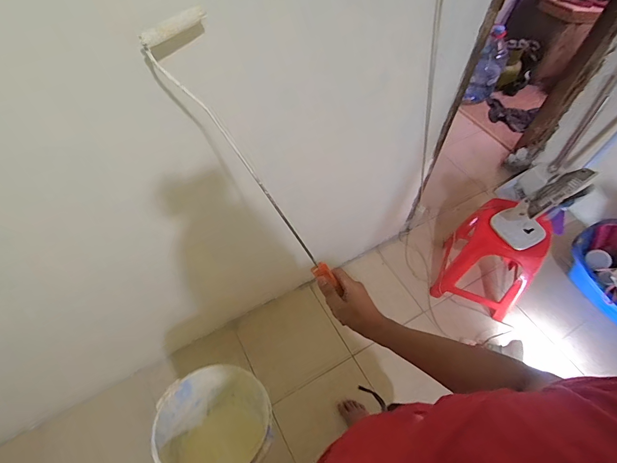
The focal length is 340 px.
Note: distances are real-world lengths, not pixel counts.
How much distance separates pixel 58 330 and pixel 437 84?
5.684 feet

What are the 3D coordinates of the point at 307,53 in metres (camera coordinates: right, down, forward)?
(-0.004, -0.546, 1.058)

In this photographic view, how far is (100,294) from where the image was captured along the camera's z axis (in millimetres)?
1433

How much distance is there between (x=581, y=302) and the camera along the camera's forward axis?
1946 millimetres

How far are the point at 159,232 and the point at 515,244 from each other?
53.40 inches

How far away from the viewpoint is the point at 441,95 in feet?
3.681

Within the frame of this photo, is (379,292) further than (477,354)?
Yes

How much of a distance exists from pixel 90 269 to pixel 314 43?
120.2cm

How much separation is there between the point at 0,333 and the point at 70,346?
28.0cm

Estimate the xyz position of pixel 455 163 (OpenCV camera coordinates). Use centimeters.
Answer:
(96.5, -44.7, 225.8)

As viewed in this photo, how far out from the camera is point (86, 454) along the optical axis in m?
1.414

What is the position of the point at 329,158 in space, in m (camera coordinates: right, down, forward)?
(0.085, -0.292, 1.380)

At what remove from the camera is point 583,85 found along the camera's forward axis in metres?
1.780

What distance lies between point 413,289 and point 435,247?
0.968 ft

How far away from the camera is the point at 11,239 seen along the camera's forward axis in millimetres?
1293

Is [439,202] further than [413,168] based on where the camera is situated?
Yes

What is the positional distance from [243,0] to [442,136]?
84.6cm

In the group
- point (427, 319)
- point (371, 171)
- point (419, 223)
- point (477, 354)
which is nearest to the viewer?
point (477, 354)

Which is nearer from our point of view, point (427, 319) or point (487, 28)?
point (487, 28)

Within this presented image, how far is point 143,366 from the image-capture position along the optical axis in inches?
60.14

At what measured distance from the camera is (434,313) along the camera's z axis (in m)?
1.706

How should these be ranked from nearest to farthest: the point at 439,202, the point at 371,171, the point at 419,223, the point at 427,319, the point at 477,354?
the point at 477,354, the point at 371,171, the point at 427,319, the point at 419,223, the point at 439,202

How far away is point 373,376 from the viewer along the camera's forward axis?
153.2 cm
